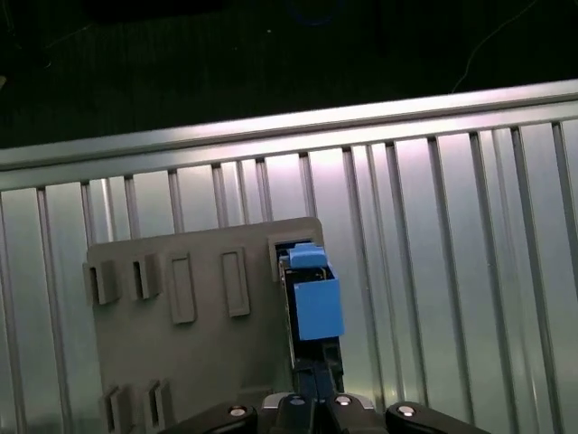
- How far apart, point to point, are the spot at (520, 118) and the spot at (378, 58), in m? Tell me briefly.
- As the crow flies, the spot at (520, 118) to the spot at (378, 58) is 0.885m.
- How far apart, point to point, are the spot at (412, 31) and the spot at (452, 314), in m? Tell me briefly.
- As the crow flies, the spot at (412, 31) to the spot at (452, 314) is 1.075m.
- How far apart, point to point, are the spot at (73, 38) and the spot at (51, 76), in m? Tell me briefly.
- As the crow flies, the spot at (73, 38) to the spot at (51, 76) is 0.134m.
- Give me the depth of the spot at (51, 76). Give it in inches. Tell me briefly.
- The distance between the lens and the spot at (51, 76) is 42.5in.
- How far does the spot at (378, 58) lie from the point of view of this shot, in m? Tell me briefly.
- The range from the camera to the spot at (378, 58) is 1.108m.
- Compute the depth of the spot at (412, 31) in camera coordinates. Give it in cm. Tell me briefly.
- Looking through the camera, the spot at (412, 31) is about 111.8cm away.
